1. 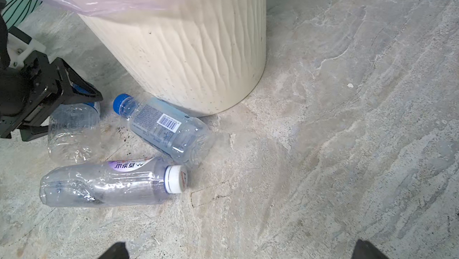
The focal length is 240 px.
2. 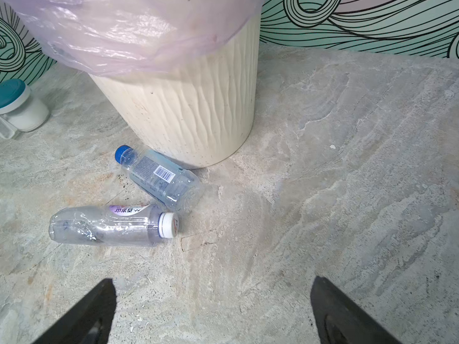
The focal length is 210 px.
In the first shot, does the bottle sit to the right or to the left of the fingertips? Left
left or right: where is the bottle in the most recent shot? Left
